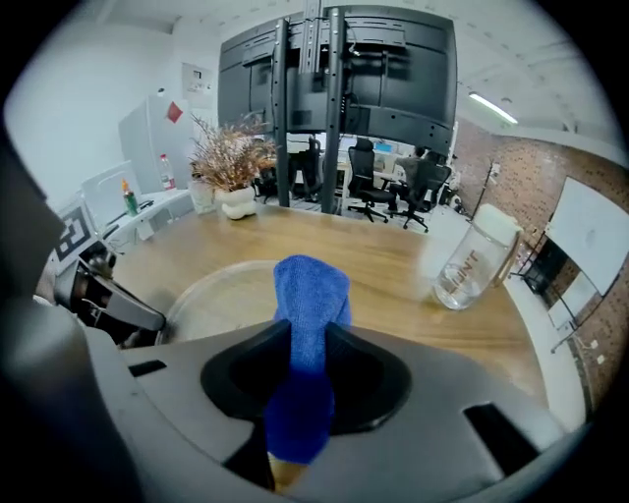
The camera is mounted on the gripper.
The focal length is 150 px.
Depth-wise, which is further back, the wooden table @ (393, 260) or the point at (283, 145)? Answer in a sentence.

The point at (283, 145) is further.

